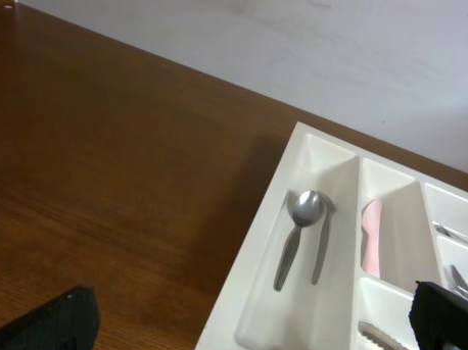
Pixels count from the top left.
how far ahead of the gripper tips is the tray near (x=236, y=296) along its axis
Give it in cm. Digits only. 6.1
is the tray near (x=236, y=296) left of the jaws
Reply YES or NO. YES
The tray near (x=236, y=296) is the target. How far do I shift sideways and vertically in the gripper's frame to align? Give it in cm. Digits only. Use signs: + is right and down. [-1.0, 5.9]
